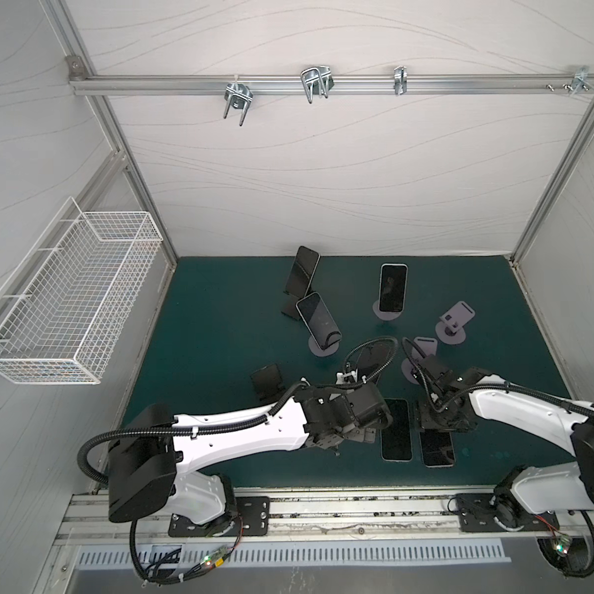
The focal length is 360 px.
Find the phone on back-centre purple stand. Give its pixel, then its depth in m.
(312, 308), 0.949 m
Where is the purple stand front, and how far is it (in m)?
(451, 329), 0.996 m
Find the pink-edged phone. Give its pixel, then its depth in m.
(365, 358), 0.990 m
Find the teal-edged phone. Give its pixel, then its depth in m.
(395, 447), 0.873 m
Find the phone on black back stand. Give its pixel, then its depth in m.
(294, 286), 1.060 m
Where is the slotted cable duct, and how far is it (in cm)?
(485, 549), 72.2 cm
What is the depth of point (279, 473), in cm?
82.3
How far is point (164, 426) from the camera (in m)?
0.440
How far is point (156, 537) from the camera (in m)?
0.739
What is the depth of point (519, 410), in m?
0.546
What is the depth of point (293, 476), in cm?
80.8
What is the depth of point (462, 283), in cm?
119.6
